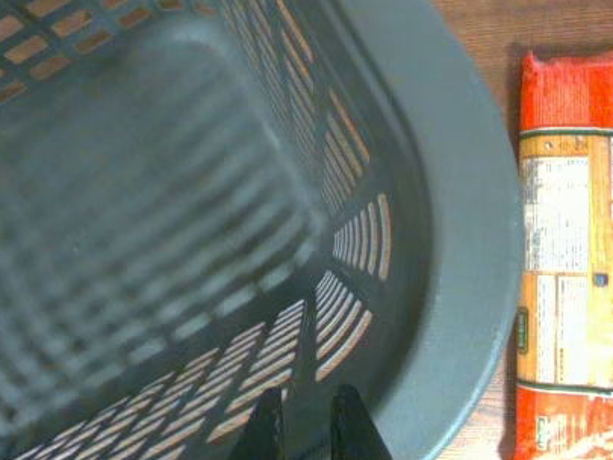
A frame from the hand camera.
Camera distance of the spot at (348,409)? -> I'd say 8.1cm.
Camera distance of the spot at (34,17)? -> I'd say 31.1cm.
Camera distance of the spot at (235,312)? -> I'd say 35.9cm.
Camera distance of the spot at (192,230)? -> I'd say 36.5cm.
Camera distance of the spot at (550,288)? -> I'd say 33.9cm.
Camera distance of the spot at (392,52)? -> I'd say 10.2cm.
